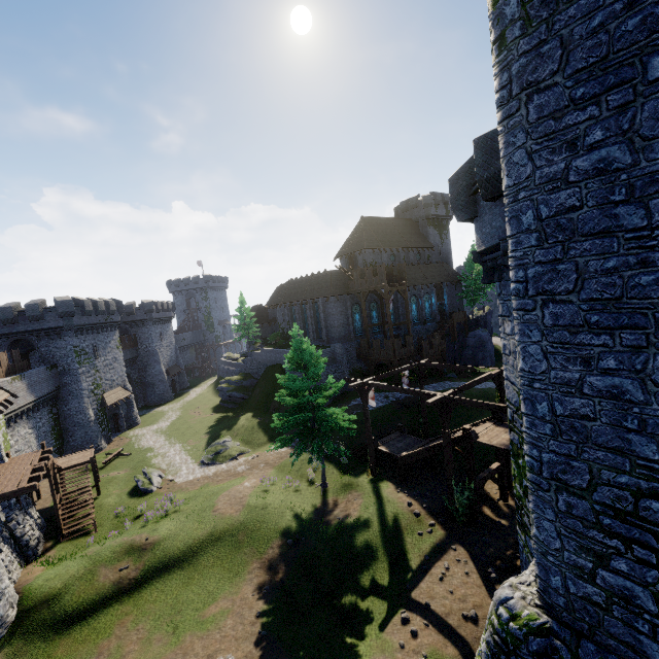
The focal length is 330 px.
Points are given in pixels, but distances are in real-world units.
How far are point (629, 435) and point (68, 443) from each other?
45.3 meters

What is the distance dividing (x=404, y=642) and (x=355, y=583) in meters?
3.58

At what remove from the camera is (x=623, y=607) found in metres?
5.82

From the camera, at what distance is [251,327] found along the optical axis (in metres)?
51.9

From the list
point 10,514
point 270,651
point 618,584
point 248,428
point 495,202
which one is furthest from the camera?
point 248,428

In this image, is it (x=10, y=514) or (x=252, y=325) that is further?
(x=252, y=325)

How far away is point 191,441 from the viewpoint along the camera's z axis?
36.3m

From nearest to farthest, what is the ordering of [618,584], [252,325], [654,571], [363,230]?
[654,571] → [618,584] → [363,230] → [252,325]

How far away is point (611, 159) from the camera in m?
5.04

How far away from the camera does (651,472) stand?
17.2ft

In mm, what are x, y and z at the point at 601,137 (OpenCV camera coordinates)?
(4204, -2964, 5086)

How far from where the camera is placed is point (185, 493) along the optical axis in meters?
25.2

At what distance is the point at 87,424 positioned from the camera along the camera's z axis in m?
36.0

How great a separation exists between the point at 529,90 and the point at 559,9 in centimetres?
106

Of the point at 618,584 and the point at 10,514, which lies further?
the point at 10,514

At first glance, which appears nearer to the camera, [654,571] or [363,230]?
[654,571]

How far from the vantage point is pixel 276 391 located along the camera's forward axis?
4012 cm

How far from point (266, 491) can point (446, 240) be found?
50.3 metres

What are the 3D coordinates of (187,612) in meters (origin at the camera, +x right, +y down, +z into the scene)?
(-6.48, 12.93, 15.08)

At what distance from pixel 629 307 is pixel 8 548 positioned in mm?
28265

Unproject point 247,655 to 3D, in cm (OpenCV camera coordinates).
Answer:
(-312, 1240, 1254)

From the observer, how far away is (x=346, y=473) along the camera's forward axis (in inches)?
925

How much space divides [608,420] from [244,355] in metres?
53.2
